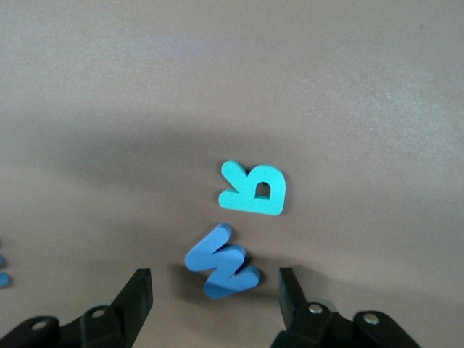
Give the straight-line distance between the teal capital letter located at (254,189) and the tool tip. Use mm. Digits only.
59

